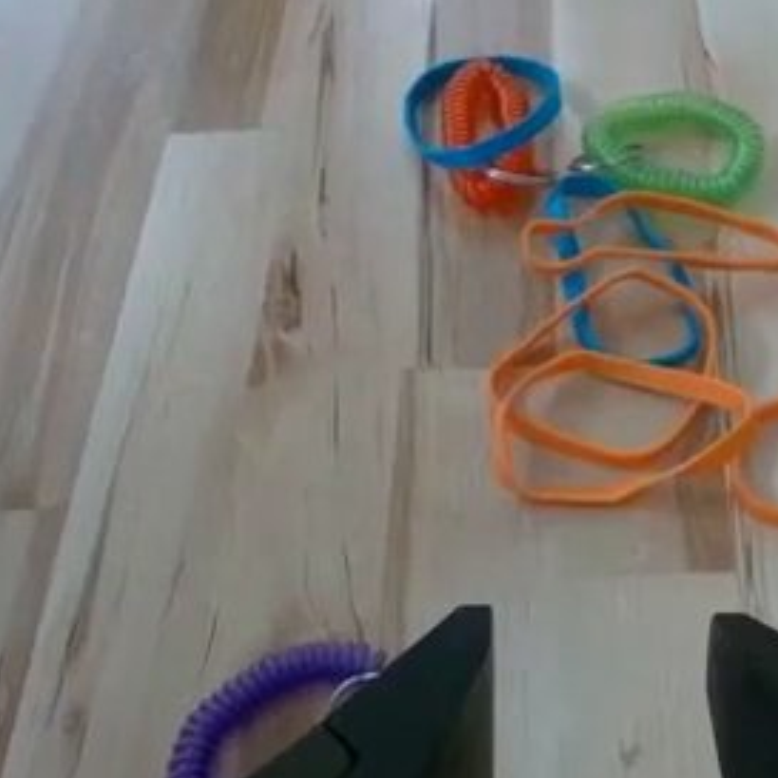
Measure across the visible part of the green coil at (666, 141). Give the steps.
Real size ≈ 5.5 cm
Edges: (586, 128), (761, 157)
Apparent size = sqrt((761 - 586)^2 + (157 - 128)^2) = 177 px
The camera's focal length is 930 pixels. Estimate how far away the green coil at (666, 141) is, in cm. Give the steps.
Distance from the camera = focal length * real size / apparent size = 930 * 5.5 / 177 = 28.9 cm
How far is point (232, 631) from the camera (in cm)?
23.0
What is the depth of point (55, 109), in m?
0.325
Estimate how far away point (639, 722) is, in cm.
21.3
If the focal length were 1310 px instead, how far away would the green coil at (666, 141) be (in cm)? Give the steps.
Distance from the camera = focal length * real size / apparent size = 1310 * 5.5 / 177 = 40.7 cm
